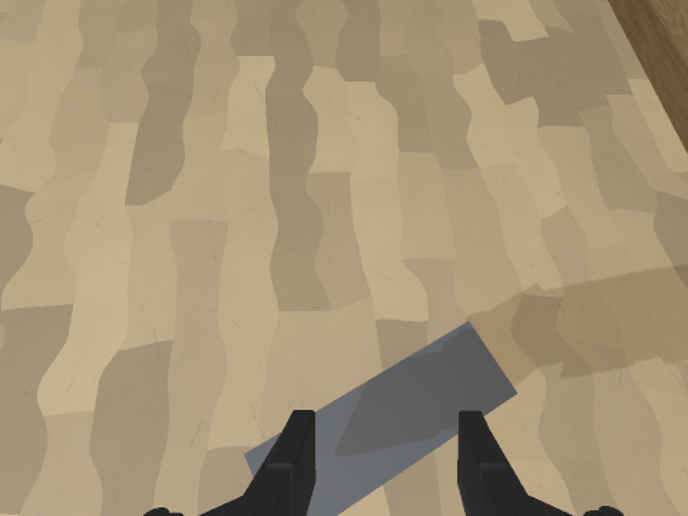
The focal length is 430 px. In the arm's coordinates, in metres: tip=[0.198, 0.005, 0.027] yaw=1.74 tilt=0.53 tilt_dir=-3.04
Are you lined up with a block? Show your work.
Block: at (397, 419)
Spot straight below the gripper: (385, 448)
Offset right in the image ≈ 0.004 m
Offset up in the image ≈ 0.008 m
Image right, in the arm's axes = (cos(yaw), sin(yaw)) = (cos(1.74), sin(1.74)) = (-0.168, 0.986)
Image up, in the arm's axes = (-sin(yaw), cos(yaw)) = (-0.986, -0.168)
Move = offset right × image right + offset up × image up = 0.004 × (-0.168, 0.986) + 0.008 × (-0.986, -0.168) = (-0.009, 0.003) m
Target = tip + move = (0.198, 0.005) + (-0.009, 0.003) = (0.189, 0.008) m
Length of the move = √((-0.009)² + 0.003²) = 0.009 m
Lined up (within 0.02 m)? 0.009 < 0.02, so yes
